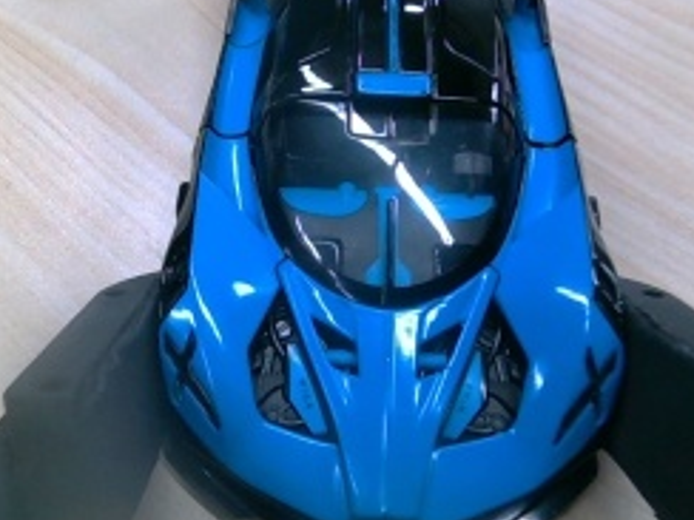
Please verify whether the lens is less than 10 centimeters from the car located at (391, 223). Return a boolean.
True
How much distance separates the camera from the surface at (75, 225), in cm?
About 12.1 centimeters
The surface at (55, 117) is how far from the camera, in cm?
About 13.7 centimeters
